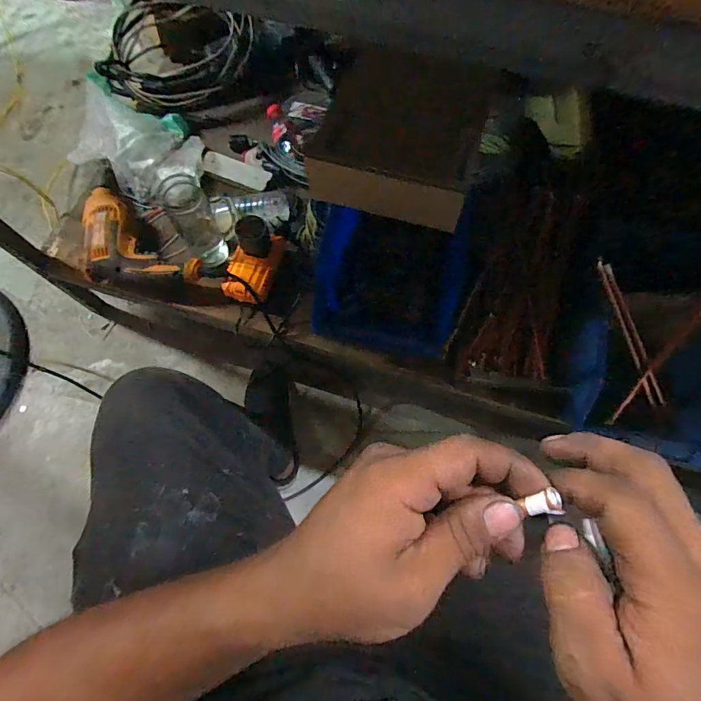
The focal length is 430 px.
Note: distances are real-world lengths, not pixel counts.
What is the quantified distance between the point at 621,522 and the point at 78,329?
1102 millimetres

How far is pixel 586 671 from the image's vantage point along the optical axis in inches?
6.44

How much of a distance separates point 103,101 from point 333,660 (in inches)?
39.08

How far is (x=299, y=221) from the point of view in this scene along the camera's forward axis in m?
0.777

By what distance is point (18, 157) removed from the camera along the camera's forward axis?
3.888 ft

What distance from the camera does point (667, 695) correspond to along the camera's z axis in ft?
0.509

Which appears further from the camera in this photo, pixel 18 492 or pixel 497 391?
pixel 18 492

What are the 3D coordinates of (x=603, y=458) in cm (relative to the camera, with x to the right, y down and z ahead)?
(12.0, 5.1, 20.2)

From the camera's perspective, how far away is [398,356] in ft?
2.411

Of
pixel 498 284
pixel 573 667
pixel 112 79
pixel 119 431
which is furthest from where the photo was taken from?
pixel 112 79

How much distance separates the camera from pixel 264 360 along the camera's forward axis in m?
0.901

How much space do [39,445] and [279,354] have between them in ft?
1.712

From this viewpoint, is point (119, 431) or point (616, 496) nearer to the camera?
point (616, 496)

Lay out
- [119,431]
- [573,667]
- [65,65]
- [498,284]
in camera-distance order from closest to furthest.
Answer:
[573,667] < [119,431] < [498,284] < [65,65]

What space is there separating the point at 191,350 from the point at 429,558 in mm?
860

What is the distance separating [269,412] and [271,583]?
0.729 m

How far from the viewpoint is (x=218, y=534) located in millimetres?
403

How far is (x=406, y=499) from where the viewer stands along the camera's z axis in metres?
0.180

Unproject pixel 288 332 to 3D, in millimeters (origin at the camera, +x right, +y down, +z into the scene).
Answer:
(-109, -31, 743)

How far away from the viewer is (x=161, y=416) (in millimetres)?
417

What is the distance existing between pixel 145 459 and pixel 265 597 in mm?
248

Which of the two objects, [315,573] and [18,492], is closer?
[315,573]

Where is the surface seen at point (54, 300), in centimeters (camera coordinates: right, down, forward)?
(-70.6, -11.9, 101.8)
